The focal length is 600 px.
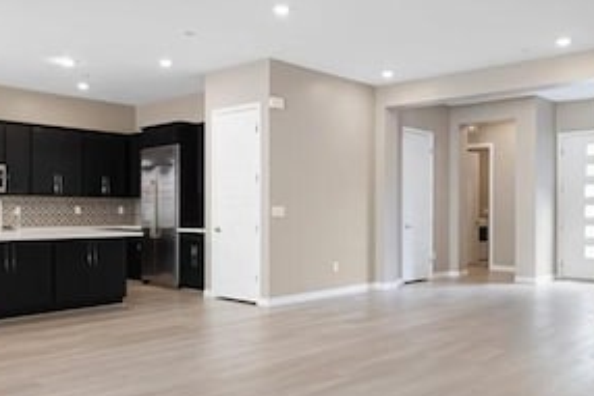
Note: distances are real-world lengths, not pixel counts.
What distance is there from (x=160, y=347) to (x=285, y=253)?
2622 mm

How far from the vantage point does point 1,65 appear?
753cm

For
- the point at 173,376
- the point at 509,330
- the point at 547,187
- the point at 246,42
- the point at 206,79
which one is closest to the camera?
the point at 173,376

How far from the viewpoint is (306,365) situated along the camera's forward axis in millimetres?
4181

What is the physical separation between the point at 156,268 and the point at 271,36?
433 cm

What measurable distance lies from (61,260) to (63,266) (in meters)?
0.07

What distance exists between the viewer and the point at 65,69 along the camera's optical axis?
772cm

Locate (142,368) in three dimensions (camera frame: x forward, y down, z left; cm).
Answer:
(413, 120, 108)

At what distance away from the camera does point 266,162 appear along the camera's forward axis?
6.98 meters

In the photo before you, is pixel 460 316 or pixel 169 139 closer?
pixel 460 316

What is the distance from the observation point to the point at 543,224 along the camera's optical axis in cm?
938

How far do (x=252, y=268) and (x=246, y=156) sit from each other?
4.43ft

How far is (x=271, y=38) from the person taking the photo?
20.6 ft

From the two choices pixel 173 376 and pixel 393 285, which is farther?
pixel 393 285

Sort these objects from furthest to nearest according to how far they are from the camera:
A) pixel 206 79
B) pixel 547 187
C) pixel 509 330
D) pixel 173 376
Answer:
1. pixel 547 187
2. pixel 206 79
3. pixel 509 330
4. pixel 173 376

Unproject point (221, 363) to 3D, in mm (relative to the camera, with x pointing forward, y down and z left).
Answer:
(4244, 1206, 545)

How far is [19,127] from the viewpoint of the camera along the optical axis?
8564 mm

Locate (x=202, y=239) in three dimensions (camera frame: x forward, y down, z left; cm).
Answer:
(835, 60, 132)

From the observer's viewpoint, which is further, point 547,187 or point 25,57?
point 547,187

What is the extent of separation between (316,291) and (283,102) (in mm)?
2387

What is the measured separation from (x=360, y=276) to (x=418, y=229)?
1.68 meters

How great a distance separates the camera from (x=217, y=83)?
304 inches

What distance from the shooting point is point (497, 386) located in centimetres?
364
